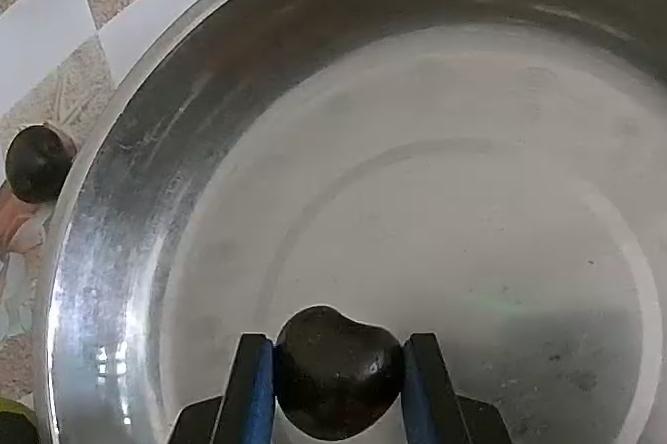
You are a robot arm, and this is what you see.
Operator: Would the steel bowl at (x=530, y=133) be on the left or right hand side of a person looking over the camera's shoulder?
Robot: right
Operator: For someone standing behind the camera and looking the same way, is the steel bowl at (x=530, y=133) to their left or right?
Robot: right
